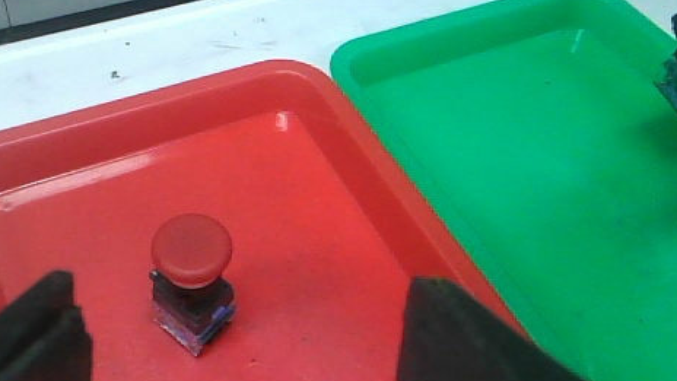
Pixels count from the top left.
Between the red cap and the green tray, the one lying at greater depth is the green tray.
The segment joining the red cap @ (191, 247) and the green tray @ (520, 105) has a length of 30.2 centimeters.
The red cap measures 3.6 centimeters across.
